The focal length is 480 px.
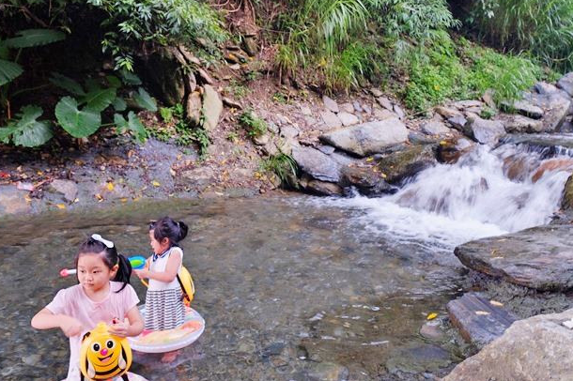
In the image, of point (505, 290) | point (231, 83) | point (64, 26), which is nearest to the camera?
point (505, 290)

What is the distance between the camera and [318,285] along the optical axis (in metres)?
3.88

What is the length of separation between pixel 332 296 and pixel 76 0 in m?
4.51

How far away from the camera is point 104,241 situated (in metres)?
2.04

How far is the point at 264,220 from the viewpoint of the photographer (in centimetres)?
559

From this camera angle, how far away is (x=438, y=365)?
2.76m

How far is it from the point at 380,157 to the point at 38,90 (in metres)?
5.12

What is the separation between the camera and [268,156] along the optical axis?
727 centimetres

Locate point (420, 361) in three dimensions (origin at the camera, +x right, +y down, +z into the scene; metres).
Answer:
(0.78, 1.00, 2.80)

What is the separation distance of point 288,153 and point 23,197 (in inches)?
141

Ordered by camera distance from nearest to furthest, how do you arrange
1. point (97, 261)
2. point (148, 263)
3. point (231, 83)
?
point (97, 261) → point (148, 263) → point (231, 83)

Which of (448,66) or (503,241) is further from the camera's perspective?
(448,66)

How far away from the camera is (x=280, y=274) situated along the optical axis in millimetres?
4083

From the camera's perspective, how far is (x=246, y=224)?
17.8ft

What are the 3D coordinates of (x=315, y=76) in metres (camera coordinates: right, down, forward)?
(0.51, -2.03, 8.51)

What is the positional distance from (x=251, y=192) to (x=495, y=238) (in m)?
3.43

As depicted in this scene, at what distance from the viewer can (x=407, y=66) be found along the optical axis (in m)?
9.53

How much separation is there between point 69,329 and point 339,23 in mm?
7474

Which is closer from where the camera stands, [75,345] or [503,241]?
[75,345]

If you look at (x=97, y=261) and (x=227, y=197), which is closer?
(x=97, y=261)

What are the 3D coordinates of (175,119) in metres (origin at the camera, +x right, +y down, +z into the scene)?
(-1.65, -1.05, 7.15)

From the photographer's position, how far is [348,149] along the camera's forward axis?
25.0 ft

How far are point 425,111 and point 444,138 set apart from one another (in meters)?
0.86
